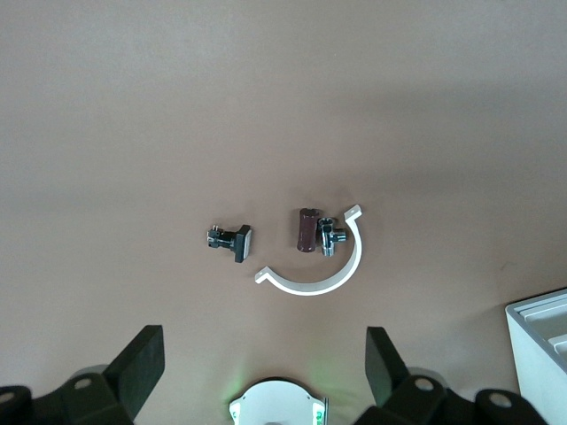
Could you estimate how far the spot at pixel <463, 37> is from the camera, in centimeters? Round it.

Approximately 42 centimetres

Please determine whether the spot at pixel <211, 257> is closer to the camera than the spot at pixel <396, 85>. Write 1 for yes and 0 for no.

0

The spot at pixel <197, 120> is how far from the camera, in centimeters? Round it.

Approximately 47 centimetres

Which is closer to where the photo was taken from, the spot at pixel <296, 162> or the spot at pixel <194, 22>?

The spot at pixel <194, 22>

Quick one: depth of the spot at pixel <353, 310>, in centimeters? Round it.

Approximately 59 centimetres

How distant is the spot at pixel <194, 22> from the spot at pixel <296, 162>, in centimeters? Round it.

Approximately 22 centimetres

